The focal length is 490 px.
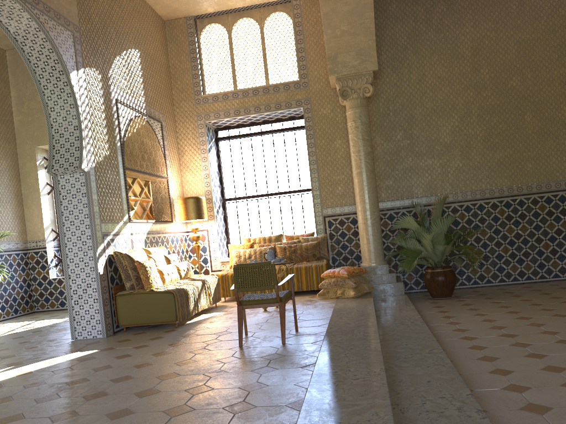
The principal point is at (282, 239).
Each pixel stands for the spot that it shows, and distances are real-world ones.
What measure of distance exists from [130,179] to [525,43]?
1045cm

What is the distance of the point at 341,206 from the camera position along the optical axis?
1331cm

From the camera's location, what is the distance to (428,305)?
11.0 m

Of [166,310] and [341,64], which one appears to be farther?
[341,64]

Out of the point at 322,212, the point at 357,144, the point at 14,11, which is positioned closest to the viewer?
the point at 14,11

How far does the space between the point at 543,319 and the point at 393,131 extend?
6449mm

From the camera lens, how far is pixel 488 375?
231 inches

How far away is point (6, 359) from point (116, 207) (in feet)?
11.4

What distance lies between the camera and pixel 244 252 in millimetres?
13016

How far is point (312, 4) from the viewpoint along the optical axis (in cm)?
1329

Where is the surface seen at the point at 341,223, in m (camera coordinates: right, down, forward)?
(1.59, -0.44, 13.32)

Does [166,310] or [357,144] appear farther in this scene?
[357,144]

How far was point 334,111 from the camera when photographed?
13273 mm

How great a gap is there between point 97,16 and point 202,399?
8.63 metres

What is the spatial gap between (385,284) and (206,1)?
8823 mm

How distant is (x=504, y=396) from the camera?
5.13 metres

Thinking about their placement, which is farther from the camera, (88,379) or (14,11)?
(14,11)

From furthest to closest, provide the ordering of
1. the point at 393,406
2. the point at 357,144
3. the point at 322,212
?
the point at 322,212
the point at 357,144
the point at 393,406

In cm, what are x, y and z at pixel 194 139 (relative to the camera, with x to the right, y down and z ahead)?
(-252, -283, 1390)

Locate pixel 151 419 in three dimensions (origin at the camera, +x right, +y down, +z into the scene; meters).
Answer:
(-1.21, 1.66, 4.50)

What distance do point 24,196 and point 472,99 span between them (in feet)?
43.0

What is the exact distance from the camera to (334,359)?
19.5ft

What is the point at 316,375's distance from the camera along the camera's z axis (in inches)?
210
